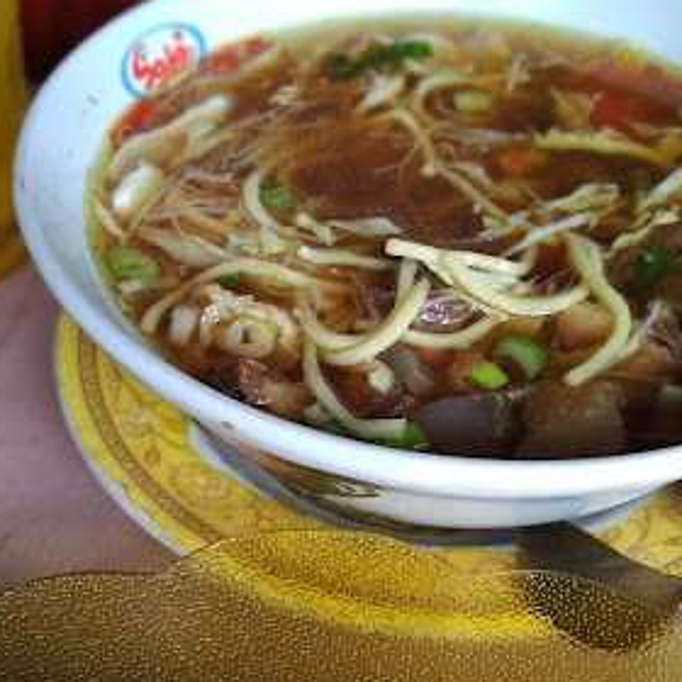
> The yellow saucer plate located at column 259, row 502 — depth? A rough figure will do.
36cm.
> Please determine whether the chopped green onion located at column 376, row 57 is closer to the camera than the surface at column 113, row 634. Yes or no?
No.
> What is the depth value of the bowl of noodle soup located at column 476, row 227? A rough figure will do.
40cm.
